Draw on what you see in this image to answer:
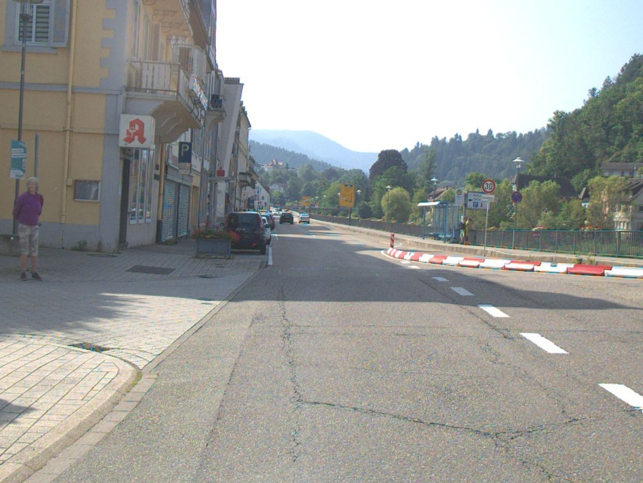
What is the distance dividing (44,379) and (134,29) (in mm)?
17399

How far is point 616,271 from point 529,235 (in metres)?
19.0

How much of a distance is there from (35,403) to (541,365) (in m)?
4.84

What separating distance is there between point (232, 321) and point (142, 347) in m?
2.33

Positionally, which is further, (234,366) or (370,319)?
(370,319)

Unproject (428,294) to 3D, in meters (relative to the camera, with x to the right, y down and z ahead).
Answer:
(1.86, 0.89, 14.86)

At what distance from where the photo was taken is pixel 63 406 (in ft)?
21.0

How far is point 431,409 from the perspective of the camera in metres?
6.47

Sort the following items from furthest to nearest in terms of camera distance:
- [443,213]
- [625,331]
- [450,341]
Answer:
[443,213] > [625,331] > [450,341]

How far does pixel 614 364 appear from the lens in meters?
8.63

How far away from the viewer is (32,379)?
7.15 meters

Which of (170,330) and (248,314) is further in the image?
(248,314)

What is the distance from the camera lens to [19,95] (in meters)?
21.9

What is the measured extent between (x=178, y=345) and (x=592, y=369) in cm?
432

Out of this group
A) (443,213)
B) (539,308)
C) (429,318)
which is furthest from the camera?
(443,213)

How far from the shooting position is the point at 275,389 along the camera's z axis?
708 cm

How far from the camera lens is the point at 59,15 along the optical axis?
21747 millimetres

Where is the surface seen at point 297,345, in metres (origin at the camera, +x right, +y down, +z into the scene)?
(-0.26, 1.08, 9.31)

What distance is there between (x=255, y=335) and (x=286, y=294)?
4622 millimetres

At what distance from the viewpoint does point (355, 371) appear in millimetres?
7945

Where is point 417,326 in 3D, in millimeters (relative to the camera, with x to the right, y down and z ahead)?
(1231, 1043, 10984)

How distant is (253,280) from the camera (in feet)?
57.2

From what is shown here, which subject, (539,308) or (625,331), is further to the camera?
(539,308)
